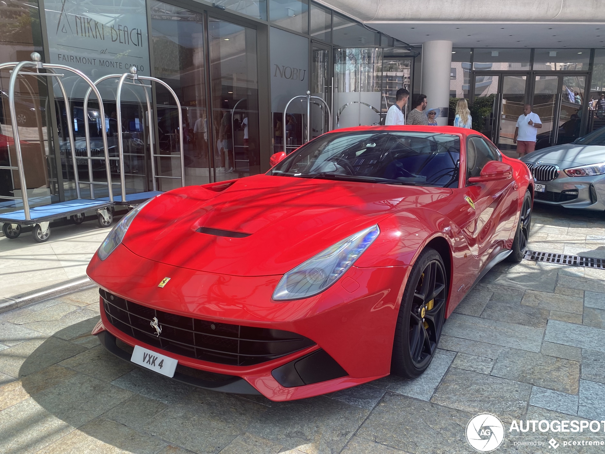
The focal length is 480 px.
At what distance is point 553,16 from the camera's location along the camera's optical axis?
36.9ft

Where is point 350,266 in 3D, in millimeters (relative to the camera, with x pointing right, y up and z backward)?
(209, -174, -2107)

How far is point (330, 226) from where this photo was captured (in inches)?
93.5

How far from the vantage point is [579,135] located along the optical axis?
16.5 meters

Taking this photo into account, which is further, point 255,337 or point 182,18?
point 182,18

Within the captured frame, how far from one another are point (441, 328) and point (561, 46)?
52.3ft

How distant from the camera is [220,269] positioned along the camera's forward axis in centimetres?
215

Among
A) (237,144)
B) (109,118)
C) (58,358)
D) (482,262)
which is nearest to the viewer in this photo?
(58,358)

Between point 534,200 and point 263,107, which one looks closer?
point 534,200

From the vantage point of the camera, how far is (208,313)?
197 cm

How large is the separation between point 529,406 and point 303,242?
1.33 m

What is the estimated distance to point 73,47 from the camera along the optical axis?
613cm

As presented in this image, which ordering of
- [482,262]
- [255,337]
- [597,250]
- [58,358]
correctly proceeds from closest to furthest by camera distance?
[255,337], [58,358], [482,262], [597,250]

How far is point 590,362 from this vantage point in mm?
2737

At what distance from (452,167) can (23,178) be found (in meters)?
4.16

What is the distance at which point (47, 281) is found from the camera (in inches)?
152

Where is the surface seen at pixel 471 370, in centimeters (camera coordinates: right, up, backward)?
(93, -79, -263)

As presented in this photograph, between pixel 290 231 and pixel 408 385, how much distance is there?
0.99 m

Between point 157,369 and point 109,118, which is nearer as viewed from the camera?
point 157,369

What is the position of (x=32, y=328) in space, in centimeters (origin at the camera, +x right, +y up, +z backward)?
(-174, -65, -310)

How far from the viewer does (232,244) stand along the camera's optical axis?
2319 millimetres

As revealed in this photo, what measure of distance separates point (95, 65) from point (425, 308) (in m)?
5.76

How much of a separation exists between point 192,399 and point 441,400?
1.20 metres
